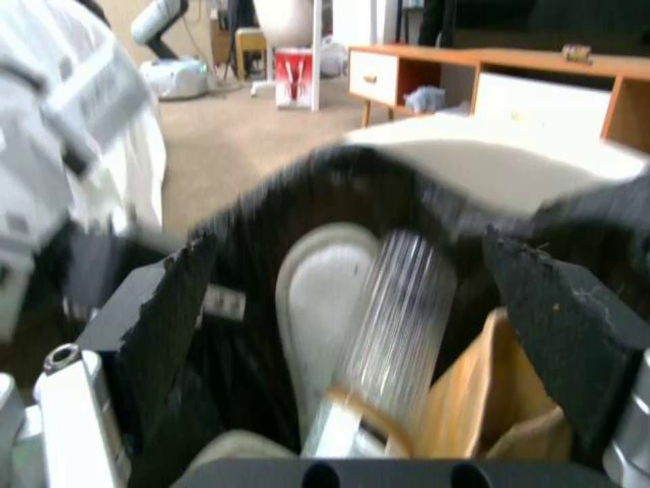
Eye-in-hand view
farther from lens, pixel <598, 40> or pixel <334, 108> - Pixel <334, 108>
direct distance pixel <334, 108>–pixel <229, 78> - 1.60 metres
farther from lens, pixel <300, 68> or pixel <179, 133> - Pixel <300, 68>
